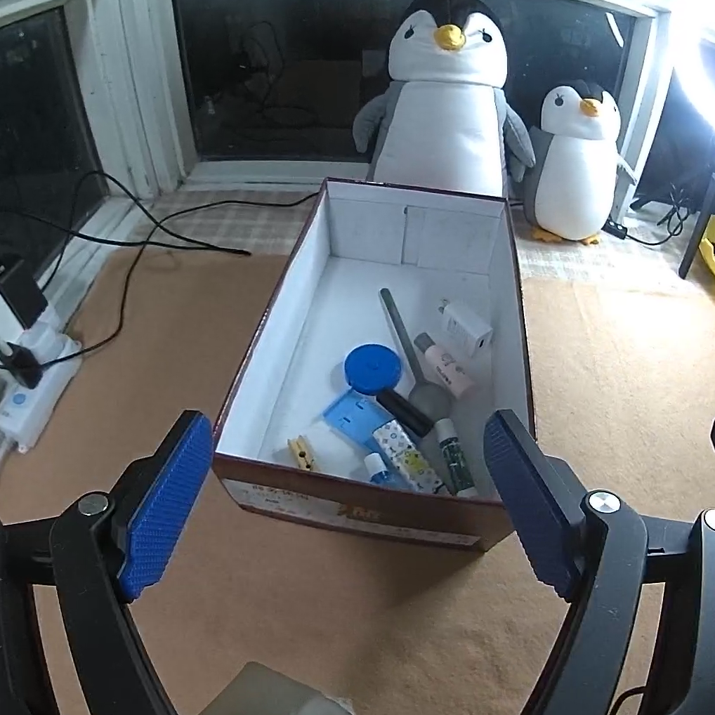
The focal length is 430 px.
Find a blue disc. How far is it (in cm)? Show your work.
Position in the image: (372, 369)
Edge pixels: (346, 379), (399, 358)
Size in the image = sqrt((399 - 346)^2 + (379 - 358)^2) = 57 px
Physical size: about 5.1 cm
Distance = focal length * physical size / size in the image = 430 * 5.1 / 57 = 38.5 cm
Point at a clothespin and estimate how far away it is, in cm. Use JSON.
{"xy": [301, 453], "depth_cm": 31.7}
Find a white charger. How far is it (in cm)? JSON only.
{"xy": [466, 328], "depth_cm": 37.5}
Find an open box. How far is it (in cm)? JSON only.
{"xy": [519, 318], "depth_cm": 29.7}
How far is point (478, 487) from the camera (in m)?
0.298
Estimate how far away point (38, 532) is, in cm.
6.0
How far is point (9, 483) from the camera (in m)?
0.279
